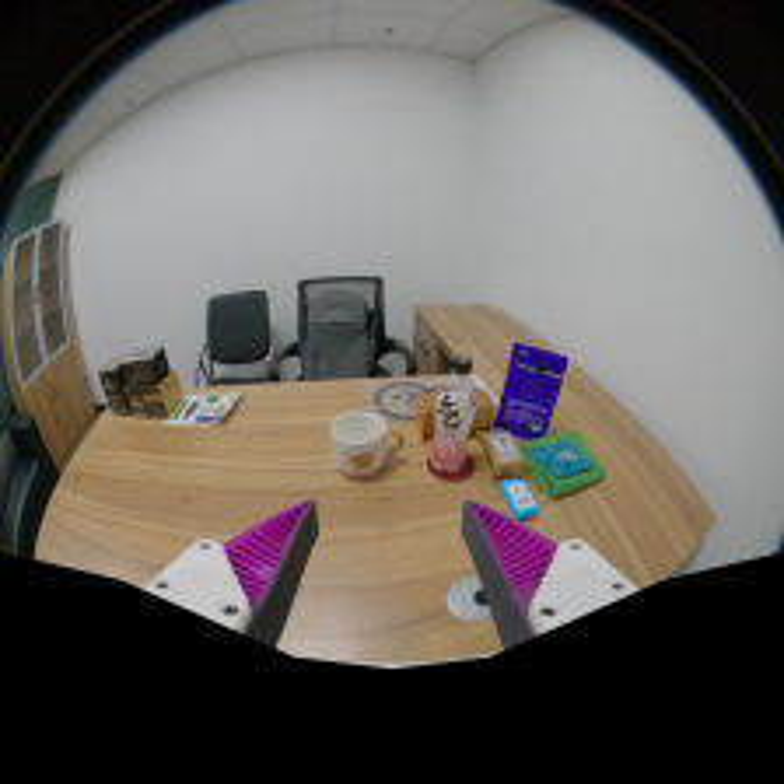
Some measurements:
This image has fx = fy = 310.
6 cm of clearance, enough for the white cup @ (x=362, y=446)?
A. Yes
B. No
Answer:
B
